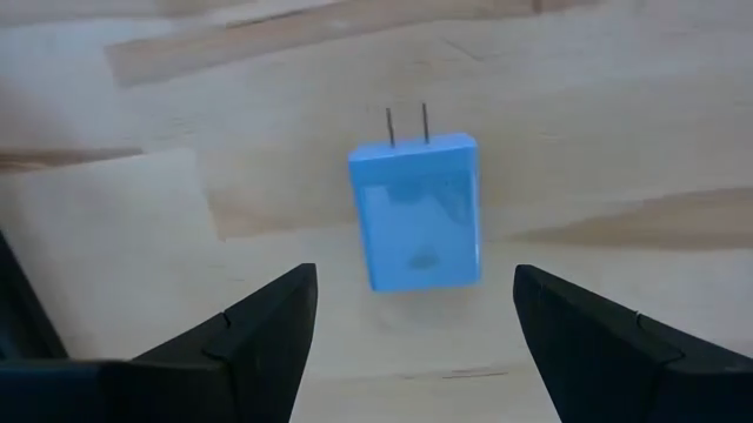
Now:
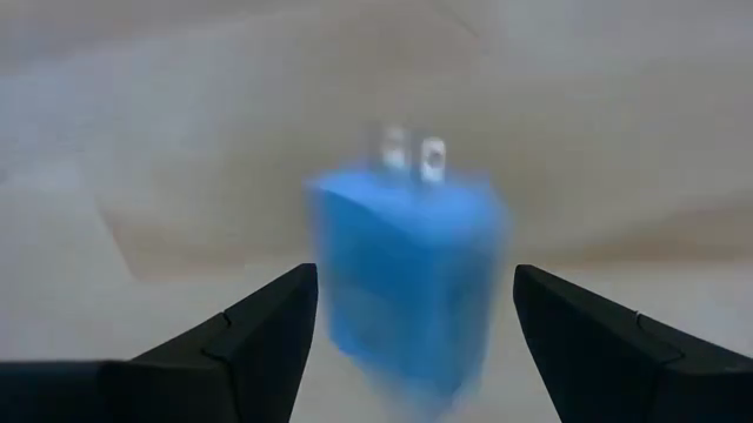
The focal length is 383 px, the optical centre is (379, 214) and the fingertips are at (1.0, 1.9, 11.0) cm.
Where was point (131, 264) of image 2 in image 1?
[218, 229]
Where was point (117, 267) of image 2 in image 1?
[208, 230]
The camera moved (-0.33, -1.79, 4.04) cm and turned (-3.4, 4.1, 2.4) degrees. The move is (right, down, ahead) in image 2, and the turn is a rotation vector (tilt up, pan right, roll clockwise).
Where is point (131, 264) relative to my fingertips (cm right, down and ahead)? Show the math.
Match in image 1: (218, 229)
Lens distortion: small
With the camera's turn undone = (218, 229) rotated by (3.4, -4.1, -2.4) degrees = (185, 214)
Shift in x = 185 − 131 = 54 px
Pixels from centre = 185 − 379 = -194 px
Depth = (focal length × move right − pixels from centre × move ahead) / shift = (383 × (-0.33) − (-194) × 4.04) / 54 = (-126.39 − (-783.76)) / 54 = 657.37 / 54 = 12.2 cm
Right of the camera = (x − centre x) × depth / focal length = (131 − 379) × 12.2 / 383 = -7.9 cm
Down from the camera = (y − centre y) × depth / focal length = (264 − 214) × 12.2 / 383 = 1.6 cm
From the fingertips = (right, down, depth) − fingertips = (-7.9, 1.6, 12.2) − (1.0, 1.9, 11.0) = (-8.9, -0.3, 1.2) cm
Is that point where the fingertips would close? no
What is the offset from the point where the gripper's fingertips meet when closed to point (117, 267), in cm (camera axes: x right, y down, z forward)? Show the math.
Match in image 1: (208, 230)
Lens distortion: small
With the camera's turn undone = (208, 230) rotated by (3.4, -4.1, -2.4) degrees = (175, 215)
Shift in x = 175 − 117 = 58 px
Pixels from centre = 175 − 379 = -204 px
Depth = (focal length × move right − pixels from centre × move ahead) / shift = (383 × (-0.33) − (-204) × 4.04) / 58 = (-126.39 − (-824.16)) / 58 = 697.77 / 58 = 12.0 cm
Right of the camera = (x − centre x) × depth / focal length = (117 − 379) × 12.0 / 383 = -8.2 cm
Down from the camera = (y − centre y) × depth / focal length = (267 − 214) × 12.0 / 383 = 1.7 cm
From the fingertips = (right, down, depth) − fingertips = (-8.2, 1.7, 12.0) − (1.0, 1.9, 11.0) = (-9.2, -0.2, 1.0) cm
Is that point where the fingertips would close? no
